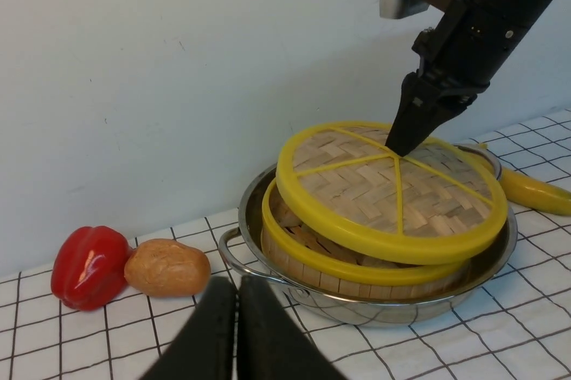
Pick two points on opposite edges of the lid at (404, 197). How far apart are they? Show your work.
Actual span: about 21.0 cm
Edge pixels: (278, 161), (502, 225)
Span in the image = sqrt((502 - 278)^2 + (225 - 161)^2) = 233 px
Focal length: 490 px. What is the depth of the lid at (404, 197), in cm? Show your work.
Distance from the camera = focal length * actual span / span in the image = 490 * 21.0 / 233 = 44.2 cm
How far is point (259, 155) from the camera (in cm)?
64.3
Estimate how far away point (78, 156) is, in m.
0.555
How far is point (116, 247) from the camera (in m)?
0.523
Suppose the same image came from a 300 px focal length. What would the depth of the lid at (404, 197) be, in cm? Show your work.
Distance from the camera = focal length * actual span / span in the image = 300 * 21.0 / 233 = 27.0 cm
